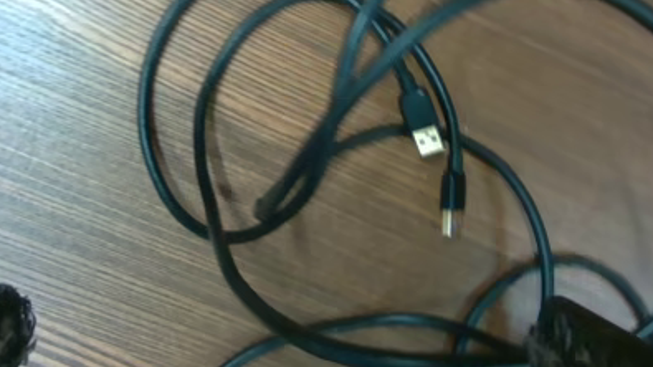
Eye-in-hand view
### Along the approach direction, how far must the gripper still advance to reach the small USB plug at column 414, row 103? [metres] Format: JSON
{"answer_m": 0.168}

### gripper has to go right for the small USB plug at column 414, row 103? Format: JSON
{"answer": true}

